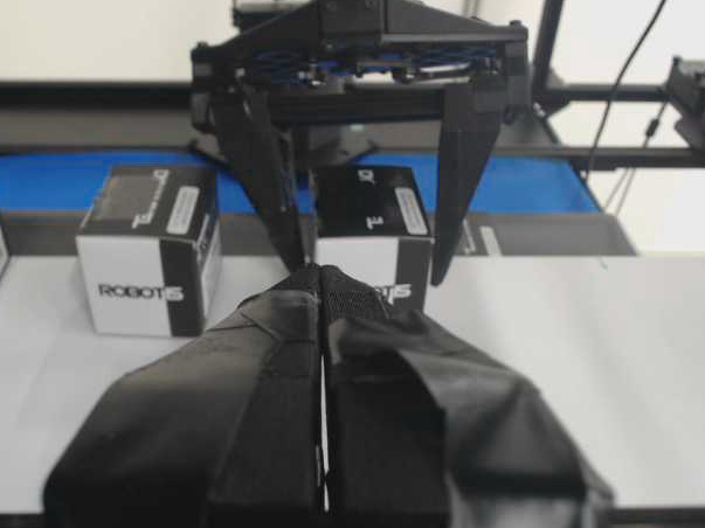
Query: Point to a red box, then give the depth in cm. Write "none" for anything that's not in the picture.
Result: none
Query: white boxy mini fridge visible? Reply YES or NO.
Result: NO
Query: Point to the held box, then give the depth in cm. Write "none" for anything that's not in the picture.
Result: (370, 216), 32cm
